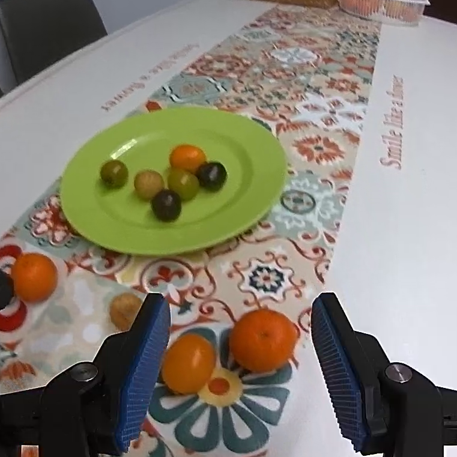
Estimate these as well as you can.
Question: Which way, left or right in the camera's view, would the larger orange seen at 263,337 move if kicked on the side turned away from the smaller orange seen at 33,272?
Answer: left

Question: For someone behind the camera facing the same way, is the smaller orange seen at 33,272 on their right-hand side?
Answer: no

